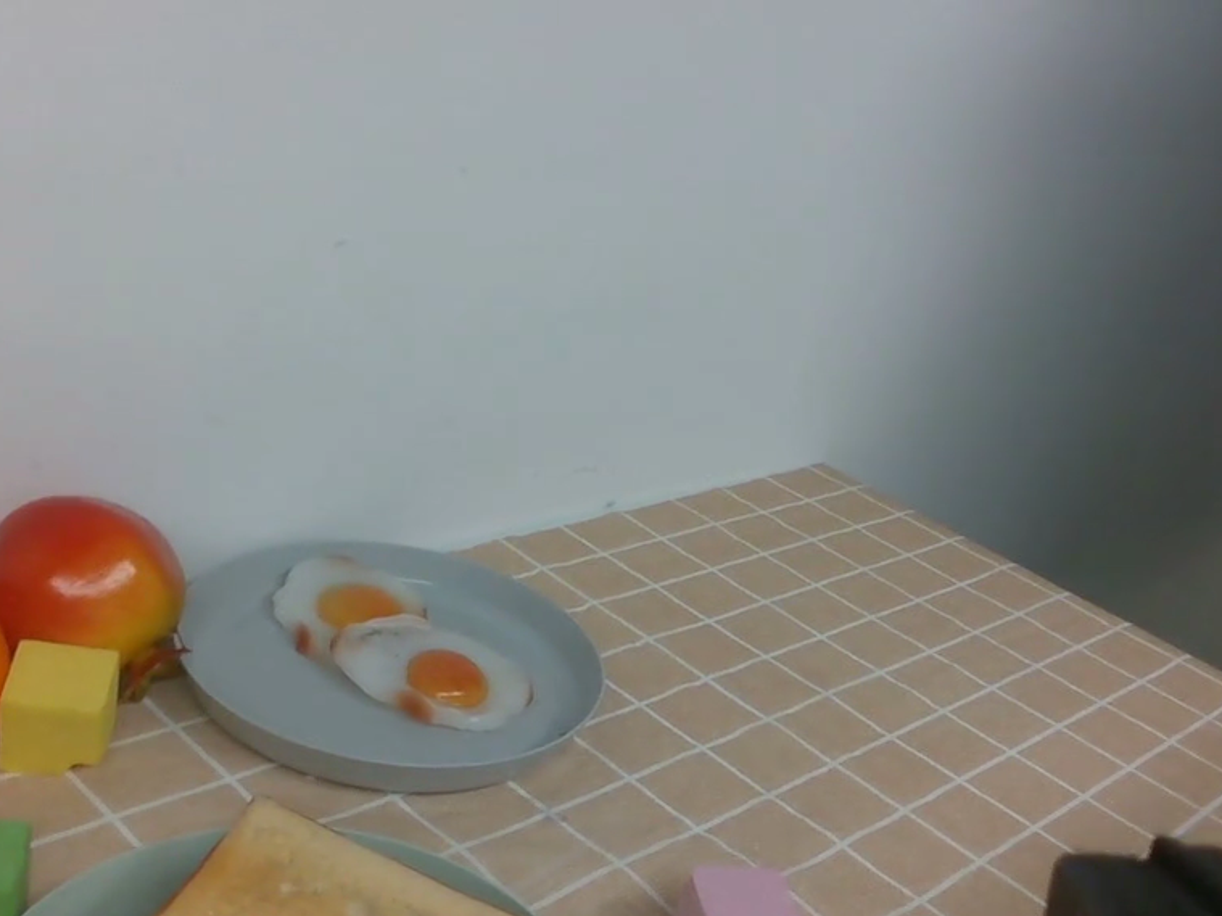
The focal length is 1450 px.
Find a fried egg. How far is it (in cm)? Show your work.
Position in the image: (422, 670)
Opposite edges: (338, 636), (520, 711)
Size in the image = sqrt((520 - 338)^2 + (711 - 636)^2) = 197 px
Real size: about 9.0 cm
Distance from the camera = focal length * real size / size in the image = 1450 * 9.0 / 197 = 66.2 cm
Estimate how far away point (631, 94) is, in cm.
69.7
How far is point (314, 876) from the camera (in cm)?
46.3
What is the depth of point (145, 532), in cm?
59.2
